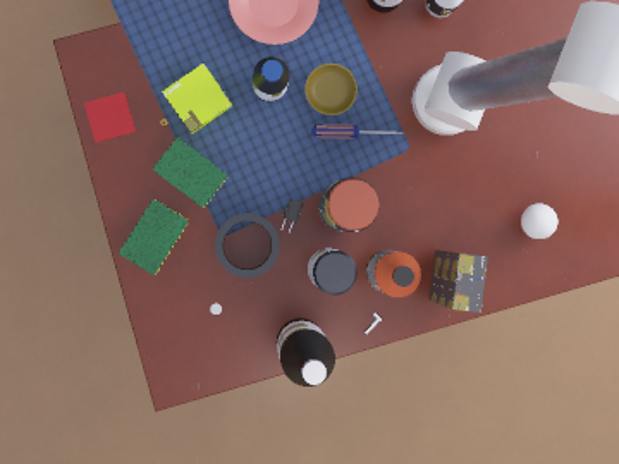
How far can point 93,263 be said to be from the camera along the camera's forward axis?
6.703 feet

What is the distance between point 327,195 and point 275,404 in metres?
0.873

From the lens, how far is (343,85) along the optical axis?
4.754ft

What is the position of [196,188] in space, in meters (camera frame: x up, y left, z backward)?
(0.068, 0.176, -1.411)

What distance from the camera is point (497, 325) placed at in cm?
211.0

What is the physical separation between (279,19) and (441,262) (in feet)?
1.520

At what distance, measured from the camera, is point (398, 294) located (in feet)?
4.414

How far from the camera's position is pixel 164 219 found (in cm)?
141.0

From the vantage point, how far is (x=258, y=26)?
4.707 feet

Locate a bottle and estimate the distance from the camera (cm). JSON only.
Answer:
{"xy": [270, 79], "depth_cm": 130.4}

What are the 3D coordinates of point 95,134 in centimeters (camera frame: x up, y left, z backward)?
(15.3, 33.8, -142.5)

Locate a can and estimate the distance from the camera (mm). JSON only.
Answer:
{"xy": [332, 272], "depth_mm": 1333}

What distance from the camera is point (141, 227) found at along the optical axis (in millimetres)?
1408

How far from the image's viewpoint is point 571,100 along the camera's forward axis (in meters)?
0.995
